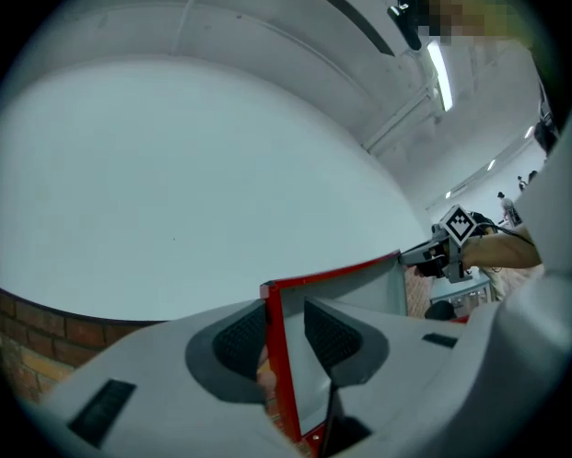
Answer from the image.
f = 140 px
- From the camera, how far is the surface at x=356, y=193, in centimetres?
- I'd say 59.2 centimetres.
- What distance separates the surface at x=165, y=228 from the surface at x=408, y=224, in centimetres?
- Just about 170.9 centimetres.
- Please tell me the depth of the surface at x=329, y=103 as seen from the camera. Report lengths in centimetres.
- It's roughly 125.6 centimetres from the lens.
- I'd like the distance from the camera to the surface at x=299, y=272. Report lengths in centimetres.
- 24.7 centimetres.
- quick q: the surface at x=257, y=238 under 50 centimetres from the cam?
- Yes.
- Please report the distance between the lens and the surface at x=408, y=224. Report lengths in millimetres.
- 1134 millimetres, roughly.
